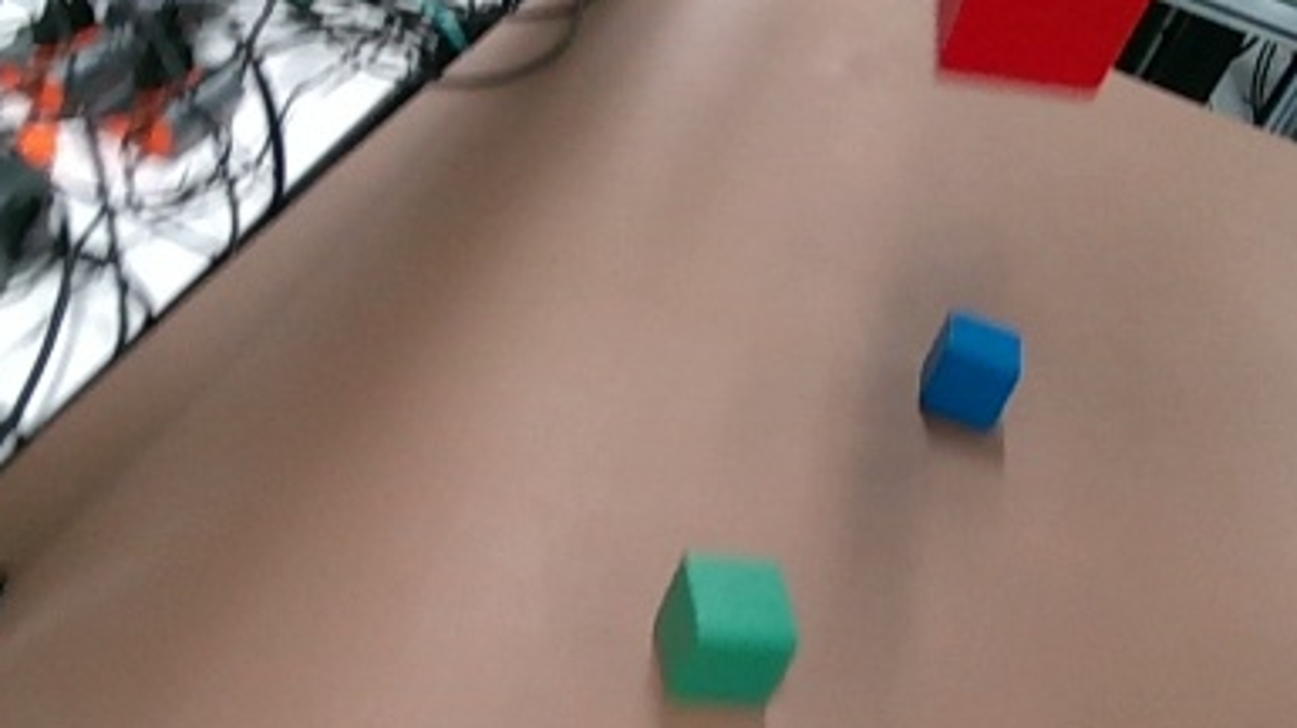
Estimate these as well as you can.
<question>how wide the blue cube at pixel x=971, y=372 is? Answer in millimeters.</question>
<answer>approx. 60 millimeters</answer>
